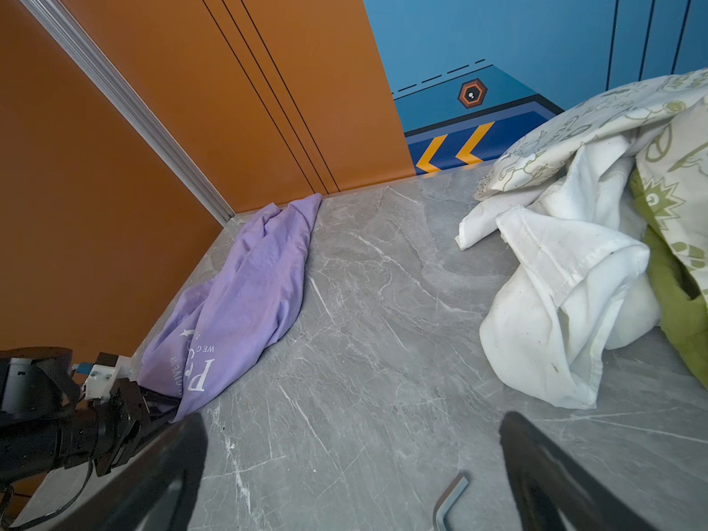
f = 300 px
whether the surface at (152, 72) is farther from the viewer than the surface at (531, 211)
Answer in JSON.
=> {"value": true}
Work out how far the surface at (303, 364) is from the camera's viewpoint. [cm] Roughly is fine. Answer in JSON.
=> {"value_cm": 44}
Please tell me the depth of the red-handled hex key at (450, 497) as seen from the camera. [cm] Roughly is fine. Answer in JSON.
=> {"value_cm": 27}
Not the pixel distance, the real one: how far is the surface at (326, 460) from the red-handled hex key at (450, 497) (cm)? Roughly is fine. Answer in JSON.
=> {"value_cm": 14}
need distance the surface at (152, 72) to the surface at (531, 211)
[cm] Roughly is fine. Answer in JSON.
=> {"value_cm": 80}
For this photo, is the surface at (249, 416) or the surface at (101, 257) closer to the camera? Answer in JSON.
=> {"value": "surface at (249, 416)"}
